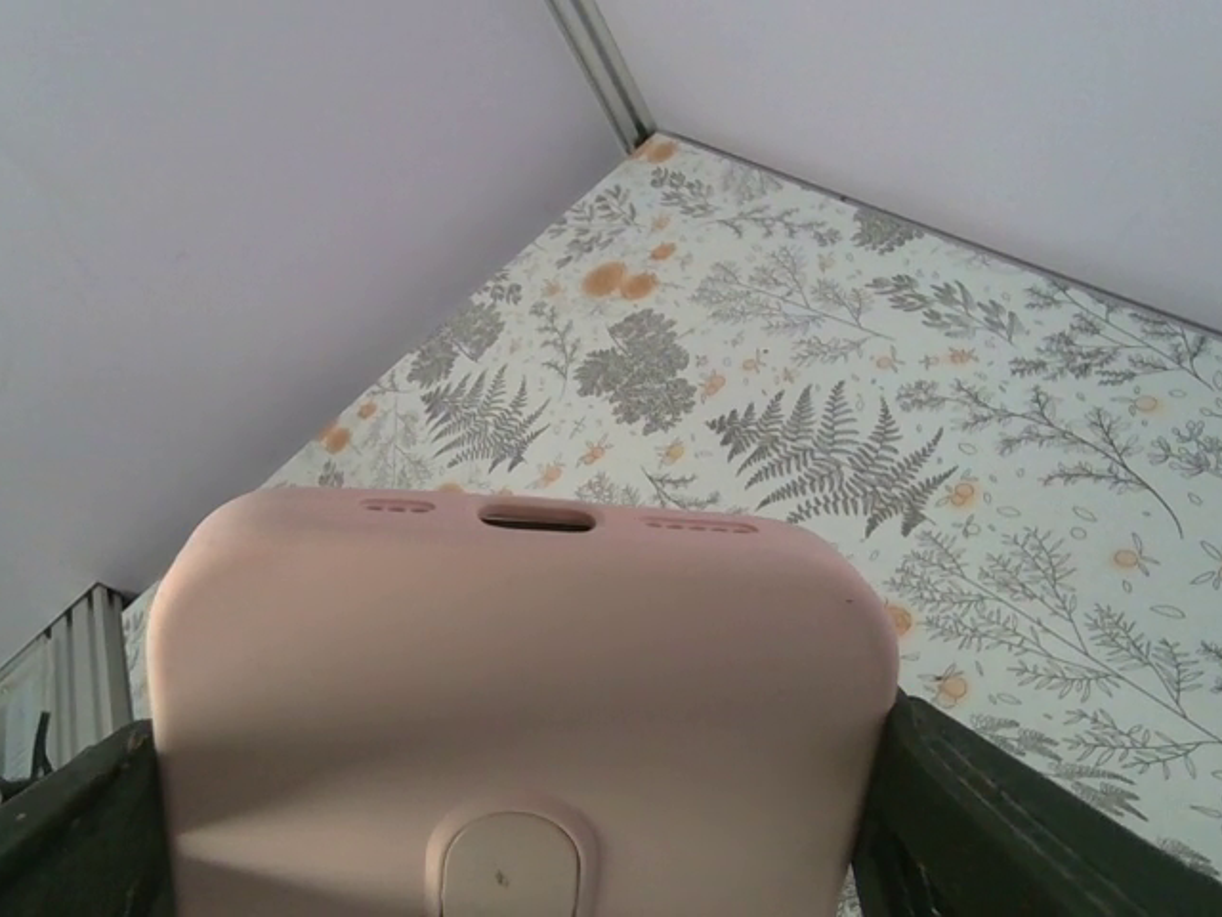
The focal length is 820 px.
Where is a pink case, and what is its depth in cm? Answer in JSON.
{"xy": [426, 669], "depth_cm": 7.7}
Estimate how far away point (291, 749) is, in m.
0.079
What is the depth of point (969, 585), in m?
0.407
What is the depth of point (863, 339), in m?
0.526
